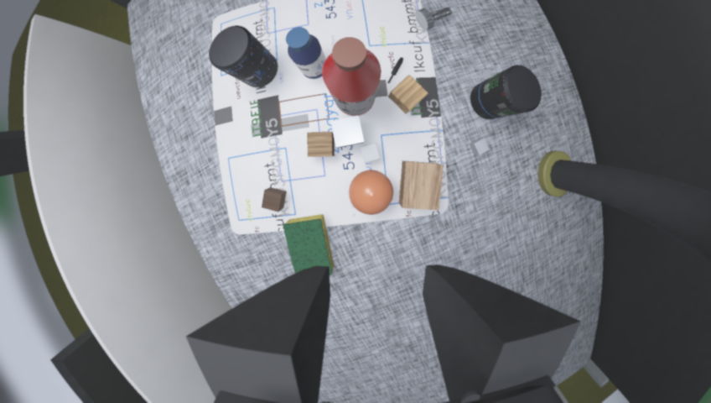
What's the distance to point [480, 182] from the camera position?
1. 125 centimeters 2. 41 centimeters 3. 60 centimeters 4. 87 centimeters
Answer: 2
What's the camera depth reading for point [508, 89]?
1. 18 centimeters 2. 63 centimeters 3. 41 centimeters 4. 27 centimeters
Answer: 4
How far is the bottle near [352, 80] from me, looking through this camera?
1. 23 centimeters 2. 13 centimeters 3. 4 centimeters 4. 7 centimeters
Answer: 1
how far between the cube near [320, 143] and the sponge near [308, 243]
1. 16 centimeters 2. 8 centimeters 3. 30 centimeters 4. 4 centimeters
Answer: 1
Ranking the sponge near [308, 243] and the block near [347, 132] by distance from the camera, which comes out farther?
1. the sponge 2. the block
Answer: 1
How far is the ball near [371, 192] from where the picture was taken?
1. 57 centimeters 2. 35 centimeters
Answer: 2
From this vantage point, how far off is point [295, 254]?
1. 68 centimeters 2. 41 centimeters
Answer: 2
